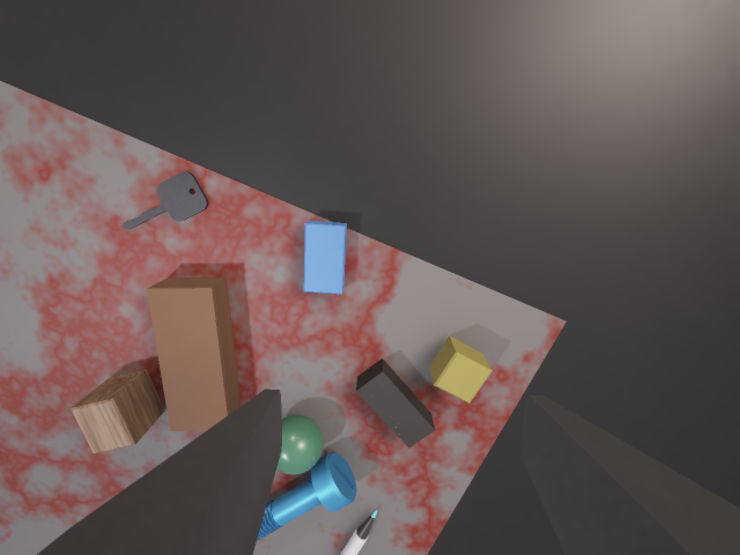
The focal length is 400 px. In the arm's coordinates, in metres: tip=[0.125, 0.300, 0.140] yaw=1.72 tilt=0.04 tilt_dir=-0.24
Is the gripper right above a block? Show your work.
Block: pixel (324, 257)
Spot straight below the gripper: (387, 267)
Gap right in the image ≈ -0.041 m
Gap up in the image ≈ 0.010 m
Image right, in the arm's axes = (cos(yaw), sin(yaw)) = (cos(1.72), sin(1.72)) = (-0.149, 0.989)
Image up, in the arm's axes = (-sin(yaw), cos(yaw)) = (-0.989, -0.149)
Move = gap right · image right + gap up · image up = -0.041 · (-0.149, 0.989) + 0.010 · (-0.989, -0.149) = (-0.004, -0.042) m
New position = tip + move = (0.125, 0.300) + (-0.004, -0.042) = (0.121, 0.258) m
Distance to move = √((-0.004)² + (-0.042)²) = 0.042 m
Lined up (within 0.02 m)? 0.042 ≥ 0.02, so no
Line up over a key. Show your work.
Key: pixel (175, 200)
Spot straight below the gripper: (387, 267)
Gap right in the image ≈ -0.140 m
Gap up in the image ≈ 0.043 m
Image right, in the arm's axes = (cos(yaw), sin(yaw)) = (cos(1.72), sin(1.72)) = (-0.149, 0.989)
Image up, in the arm's axes = (-sin(yaw), cos(yaw)) = (-0.989, -0.149)
Move = gap right · image right + gap up · image up = -0.140 · (-0.149, 0.989) + 0.043 · (-0.989, -0.149) = (-0.022, -0.145) m
New position = tip + move = (0.125, 0.300) + (-0.022, -0.145) = (0.103, 0.155) m
Distance to move = √((-0.022)² + (-0.145)²) = 0.147 m
Lined up before moving (within 0.02 m)? 0.147 ≥ 0.02, so no
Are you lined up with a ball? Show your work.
Ball: pixel (300, 444)
Spot straight below the gripper: (387, 267)
Gap right in the image ≈ -0.057 m
Gap up in the image ≈ -0.115 m
Image right, in the arm's axes = (cos(yaw), sin(yaw)) = (cos(1.72), sin(1.72)) = (-0.149, 0.989)
Image up, in the arm's axes = (-sin(yaw), cos(yaw)) = (-0.989, -0.149)
Move = gap right · image right + gap up · image up = -0.057 · (-0.149, 0.989) + (-0.115) · (-0.989, -0.149) = (0.122, -0.039) m
New position = tip + move = (0.125, 0.300) + (0.122, -0.039) = (0.247, 0.261) m
Distance to move = √(0.122² + (-0.039)²) = 0.128 m
Lined up (within 0.02 m)? 0.128 ≥ 0.02, so no
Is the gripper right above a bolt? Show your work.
Bolt: pixel (322, 488)
Spot straight below the gripper: (387, 267)
Gap right in the image ≈ -0.042 m
Gap up in the image ≈ -0.150 m
Image right, in the arm's axes = (cos(yaw), sin(yaw)) = (cos(1.72), sin(1.72)) = (-0.149, 0.989)
Image up, in the arm's axes = (-sin(yaw), cos(yaw)) = (-0.989, -0.149)
Move = gap right · image right + gap up · image up = -0.042 · (-0.149, 0.989) + (-0.150) · (-0.989, -0.149) = (0.155, -0.019) m
New position = tip + move = (0.125, 0.300) + (0.155, -0.019) = (0.280, 0.281) m
Distance to move = √(0.155² + (-0.019)²) = 0.156 m
Lined up (within 0.02 m)? 0.156 ≥ 0.02, so no
